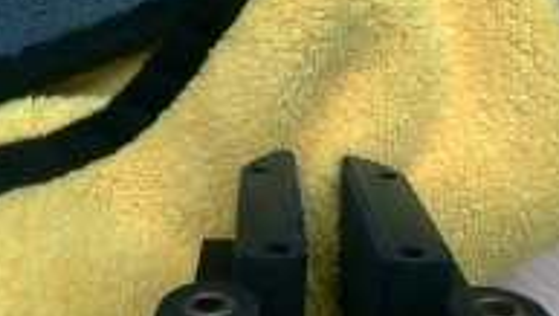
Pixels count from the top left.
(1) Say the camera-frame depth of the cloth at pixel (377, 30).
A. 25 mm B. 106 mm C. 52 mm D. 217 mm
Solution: B. 106 mm
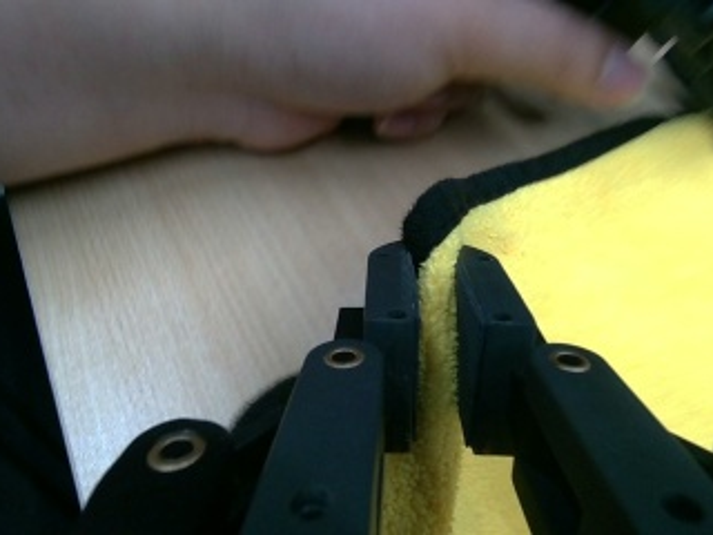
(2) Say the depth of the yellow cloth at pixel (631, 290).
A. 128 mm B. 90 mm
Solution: A. 128 mm
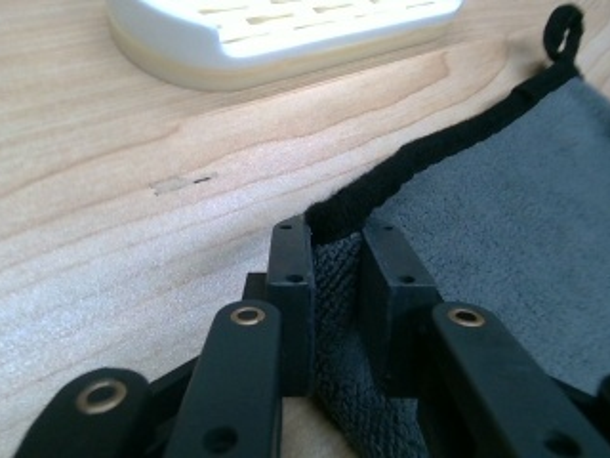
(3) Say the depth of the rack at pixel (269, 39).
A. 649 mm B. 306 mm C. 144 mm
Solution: C. 144 mm
